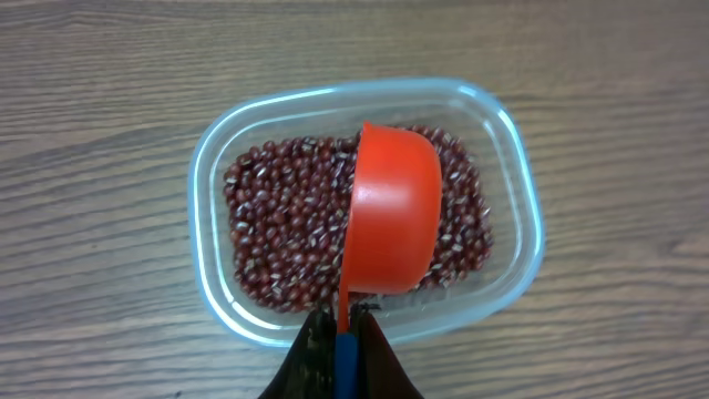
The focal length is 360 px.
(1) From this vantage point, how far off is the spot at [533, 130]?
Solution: 25.7 centimeters from the camera.
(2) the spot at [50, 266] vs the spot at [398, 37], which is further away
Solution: The spot at [398, 37] is the more distant one.
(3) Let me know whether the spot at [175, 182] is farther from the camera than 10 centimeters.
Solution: yes
